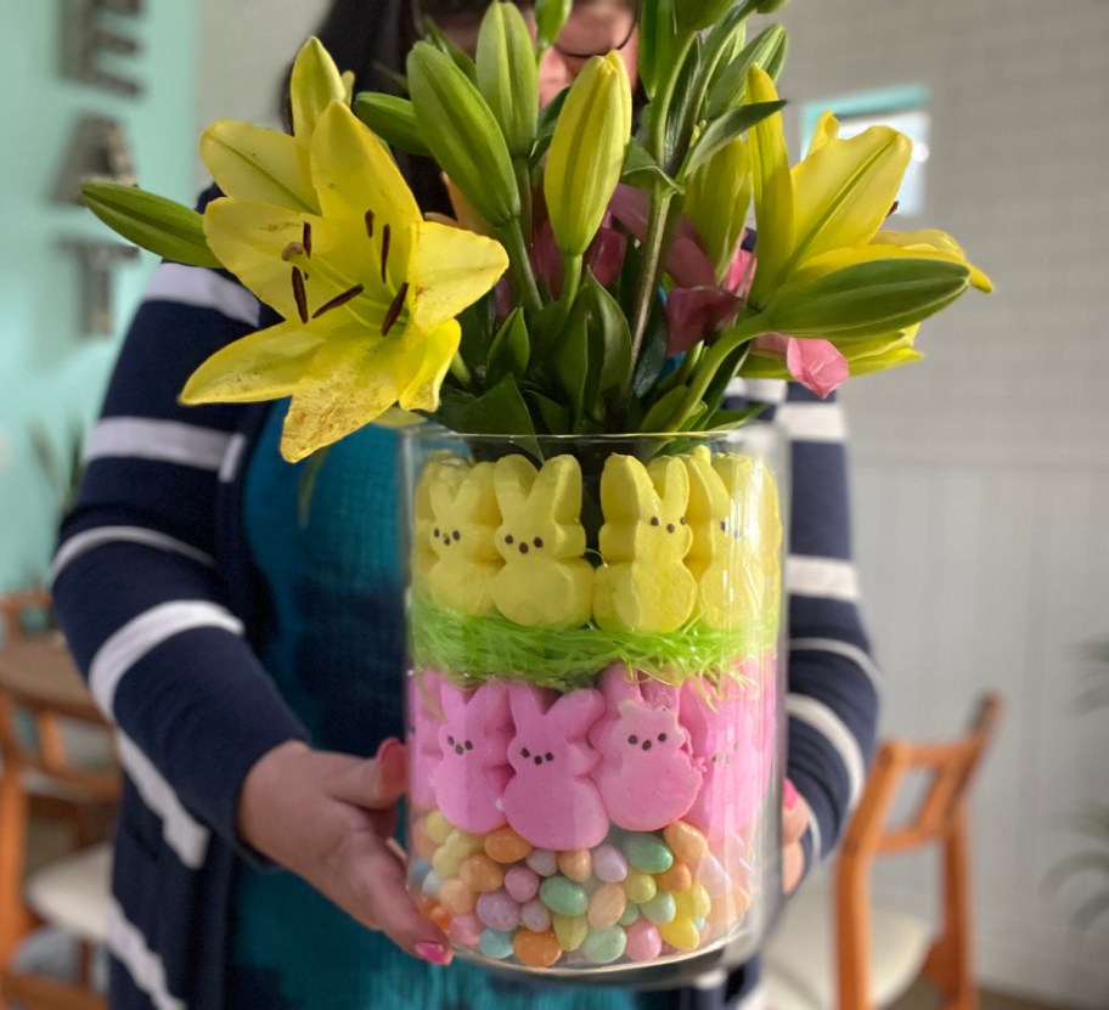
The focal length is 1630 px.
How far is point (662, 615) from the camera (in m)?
0.59
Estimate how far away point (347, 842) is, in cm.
74.2
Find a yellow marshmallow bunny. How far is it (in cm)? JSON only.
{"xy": [643, 547], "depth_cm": 59.1}
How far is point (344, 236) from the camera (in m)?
0.56
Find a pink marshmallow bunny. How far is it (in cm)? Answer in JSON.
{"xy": [555, 768], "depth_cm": 60.8}
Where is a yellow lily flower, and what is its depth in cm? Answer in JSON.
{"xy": [344, 293], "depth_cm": 54.8}
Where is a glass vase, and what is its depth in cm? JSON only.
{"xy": [597, 697], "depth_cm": 60.2}
